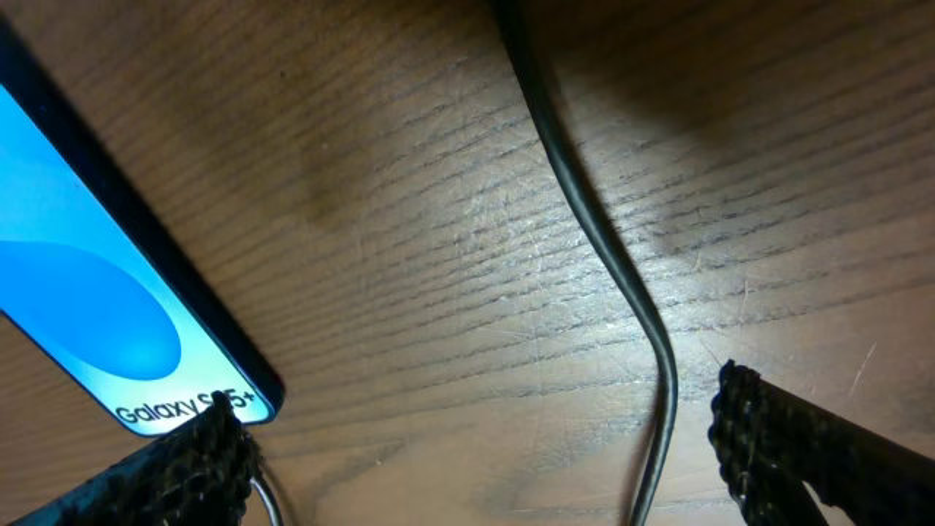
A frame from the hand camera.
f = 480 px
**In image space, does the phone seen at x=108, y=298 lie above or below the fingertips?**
above

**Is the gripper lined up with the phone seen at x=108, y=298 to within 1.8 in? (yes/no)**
no

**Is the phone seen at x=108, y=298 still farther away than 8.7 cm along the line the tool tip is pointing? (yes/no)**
no

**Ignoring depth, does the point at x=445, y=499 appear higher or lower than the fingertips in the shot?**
lower

